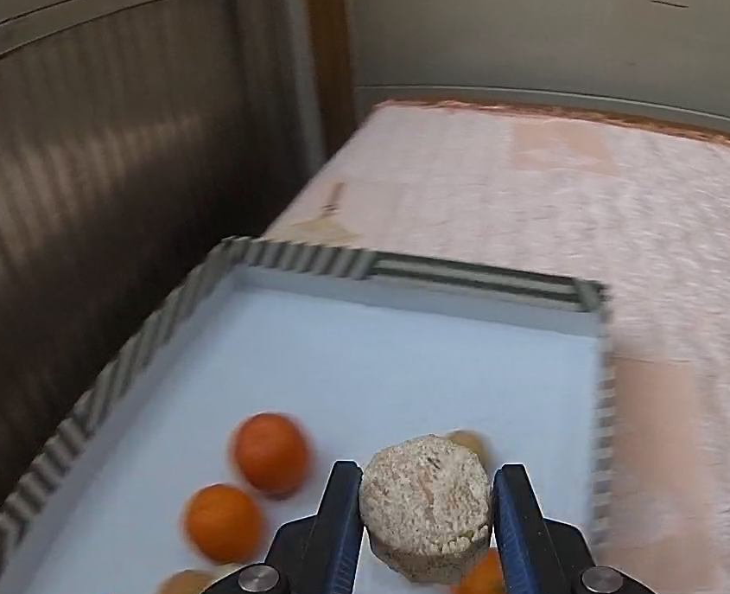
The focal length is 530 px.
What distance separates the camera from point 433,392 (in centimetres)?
25.2

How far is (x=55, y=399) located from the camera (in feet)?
1.207

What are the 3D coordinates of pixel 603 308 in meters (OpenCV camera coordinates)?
(0.119, 0.004, 0.248)

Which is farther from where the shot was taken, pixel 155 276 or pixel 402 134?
pixel 402 134

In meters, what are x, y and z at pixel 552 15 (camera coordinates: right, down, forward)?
(0.251, -0.407, 0.649)

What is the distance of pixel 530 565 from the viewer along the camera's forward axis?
0.256ft

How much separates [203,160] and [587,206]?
38.7cm

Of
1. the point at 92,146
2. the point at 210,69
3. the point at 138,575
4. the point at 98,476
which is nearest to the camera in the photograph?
the point at 138,575

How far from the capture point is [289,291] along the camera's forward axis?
325mm

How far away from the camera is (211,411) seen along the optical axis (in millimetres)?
256

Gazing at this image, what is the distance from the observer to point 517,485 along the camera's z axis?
0.337 ft

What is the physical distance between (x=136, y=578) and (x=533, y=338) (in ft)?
0.746

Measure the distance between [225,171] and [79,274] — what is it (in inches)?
9.41

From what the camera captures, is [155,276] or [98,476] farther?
[155,276]

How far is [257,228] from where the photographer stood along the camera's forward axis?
0.672 m

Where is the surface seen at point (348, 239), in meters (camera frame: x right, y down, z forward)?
(-0.012, -0.042, 0.383)

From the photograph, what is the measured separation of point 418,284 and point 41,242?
11.08 inches

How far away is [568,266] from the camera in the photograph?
331mm

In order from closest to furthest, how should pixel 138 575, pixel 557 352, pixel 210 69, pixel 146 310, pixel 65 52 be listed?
pixel 138 575 < pixel 557 352 < pixel 65 52 < pixel 146 310 < pixel 210 69

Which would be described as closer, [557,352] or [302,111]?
[557,352]

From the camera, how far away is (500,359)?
265mm

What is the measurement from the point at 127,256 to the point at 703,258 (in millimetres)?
472

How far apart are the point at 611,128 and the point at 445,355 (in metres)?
0.425
